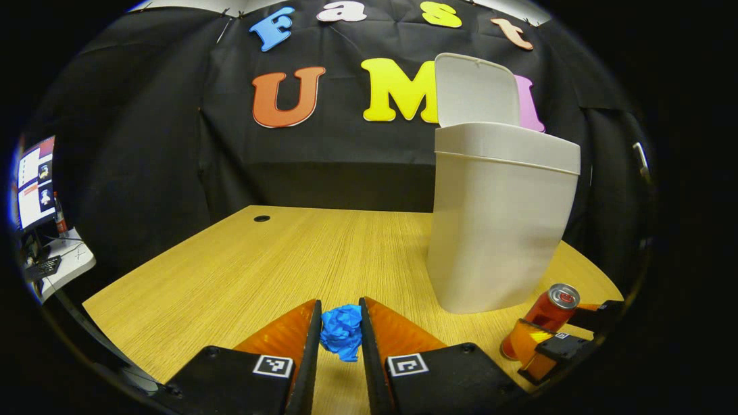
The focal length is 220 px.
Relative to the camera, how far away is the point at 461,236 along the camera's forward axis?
26.3 centimetres

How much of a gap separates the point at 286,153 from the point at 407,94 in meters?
0.538

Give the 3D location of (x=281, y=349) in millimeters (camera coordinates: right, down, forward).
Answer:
(-39, 77, 75)

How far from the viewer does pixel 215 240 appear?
454 mm

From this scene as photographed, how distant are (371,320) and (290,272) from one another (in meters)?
0.293

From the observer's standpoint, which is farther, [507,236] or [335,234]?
[335,234]

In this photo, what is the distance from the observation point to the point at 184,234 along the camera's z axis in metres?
0.668

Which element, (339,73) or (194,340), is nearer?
(194,340)

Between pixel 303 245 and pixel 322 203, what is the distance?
0.341 meters

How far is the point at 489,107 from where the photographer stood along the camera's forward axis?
0.354 m

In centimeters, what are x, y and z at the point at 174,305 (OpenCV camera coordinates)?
(-31.1, 18.3, 20.6)

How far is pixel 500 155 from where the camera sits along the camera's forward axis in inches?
7.99

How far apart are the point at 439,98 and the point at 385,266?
1.278ft

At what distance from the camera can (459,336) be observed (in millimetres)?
227

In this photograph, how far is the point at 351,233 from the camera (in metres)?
0.554

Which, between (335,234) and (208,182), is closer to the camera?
(335,234)

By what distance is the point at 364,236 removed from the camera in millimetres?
539

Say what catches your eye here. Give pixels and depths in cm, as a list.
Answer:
- wooden table [236, 275]: 32.9 cm
